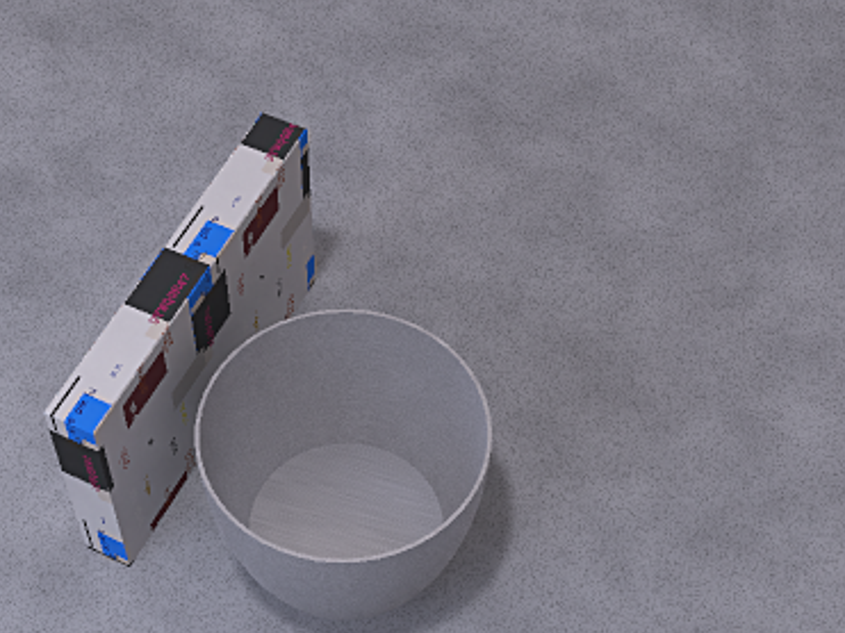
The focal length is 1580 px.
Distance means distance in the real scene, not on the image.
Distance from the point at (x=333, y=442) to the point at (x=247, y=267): 114 mm
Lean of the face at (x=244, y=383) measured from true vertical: 4°
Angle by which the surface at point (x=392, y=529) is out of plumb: 90°
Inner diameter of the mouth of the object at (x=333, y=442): 141 mm
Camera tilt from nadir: 36°
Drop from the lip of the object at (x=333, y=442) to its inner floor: 100 mm
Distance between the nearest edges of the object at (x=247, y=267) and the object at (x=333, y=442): 22 mm
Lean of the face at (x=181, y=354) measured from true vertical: 0°
